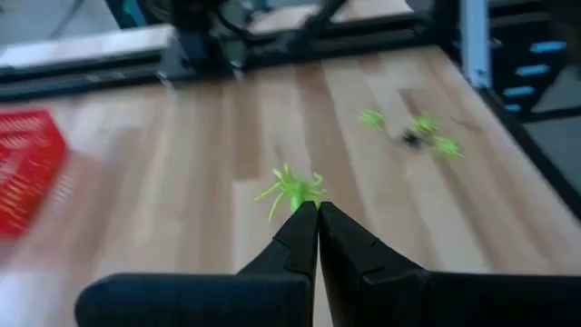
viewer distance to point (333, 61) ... 18 inches
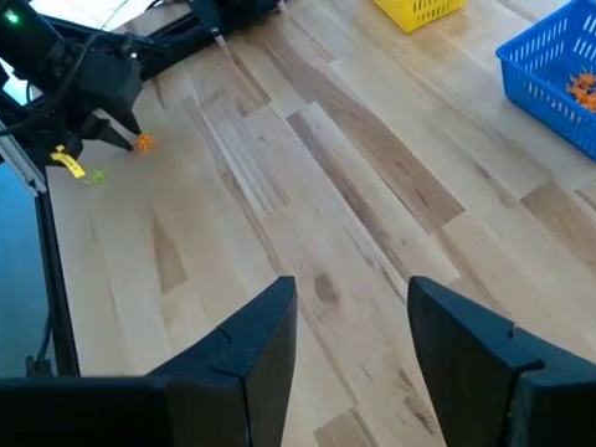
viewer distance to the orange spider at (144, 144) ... 22 inches
